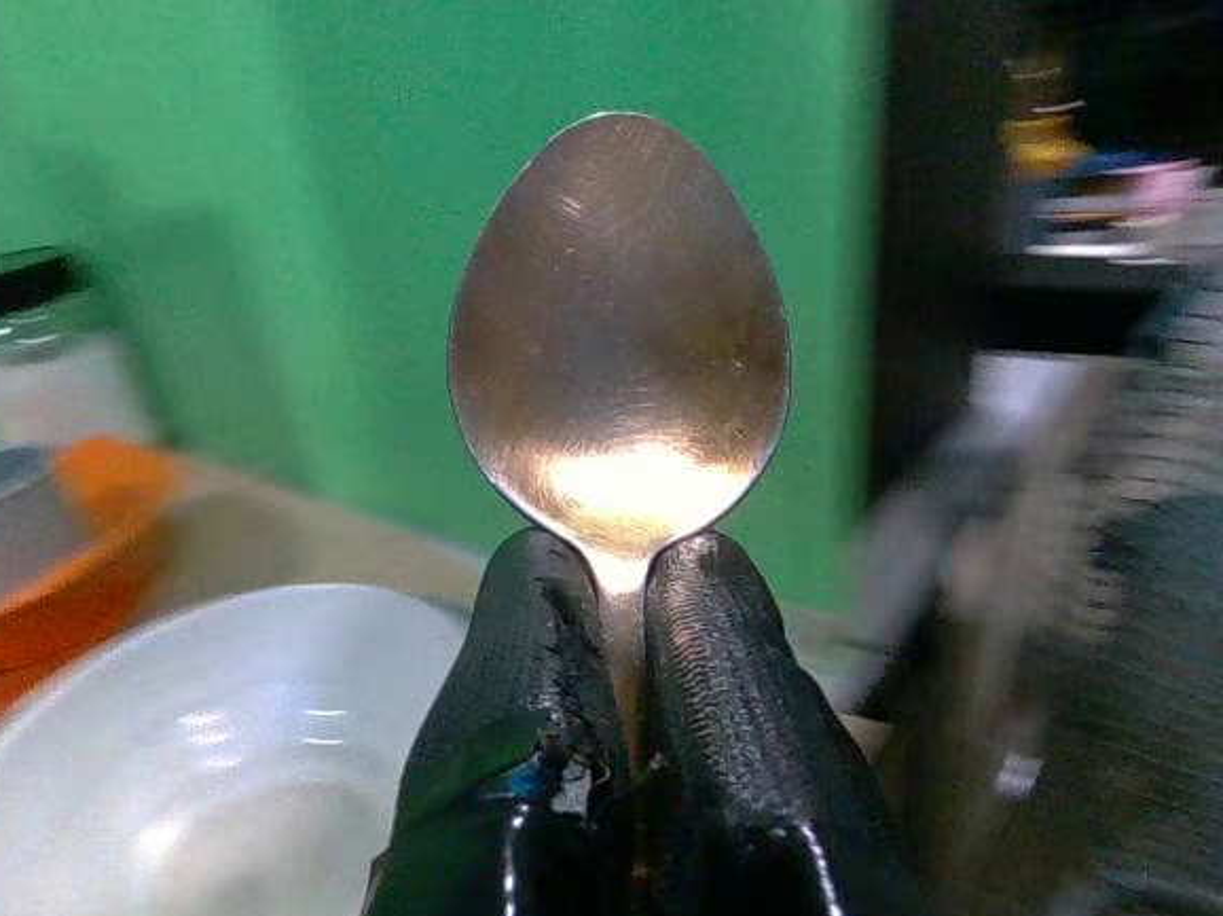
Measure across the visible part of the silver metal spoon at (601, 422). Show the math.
True size ≈ 4.3 cm
Opposite edges: (494, 484), (785, 316)
Size in the image = √((785 - 494)² + (484 - 316)²) = 336 px
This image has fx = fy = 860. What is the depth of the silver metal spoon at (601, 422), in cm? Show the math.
Distance = focal length × true size / size in the image = 860 × 4.3 / 336 = 11.0 cm
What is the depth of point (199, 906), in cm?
25.0
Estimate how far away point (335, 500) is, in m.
0.49
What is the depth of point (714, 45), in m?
0.23
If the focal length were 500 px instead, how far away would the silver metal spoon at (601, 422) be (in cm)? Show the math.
Distance = focal length × true size / size in the image = 500 × 4.3 / 336 = 6.4 cm
